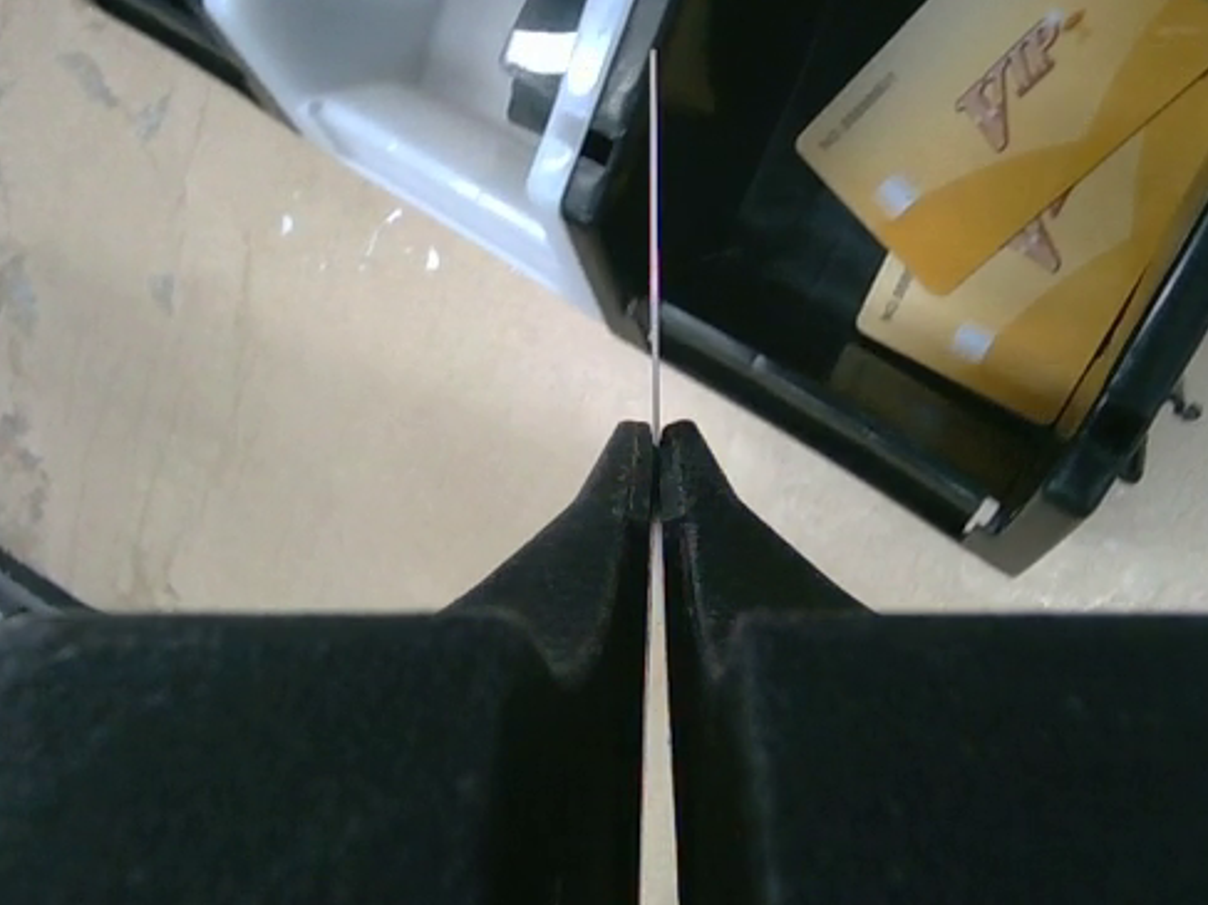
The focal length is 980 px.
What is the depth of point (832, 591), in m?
0.08
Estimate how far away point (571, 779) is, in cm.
5.3
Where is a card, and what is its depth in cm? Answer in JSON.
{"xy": [1062, 33], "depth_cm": 21.7}
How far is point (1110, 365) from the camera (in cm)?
16.5
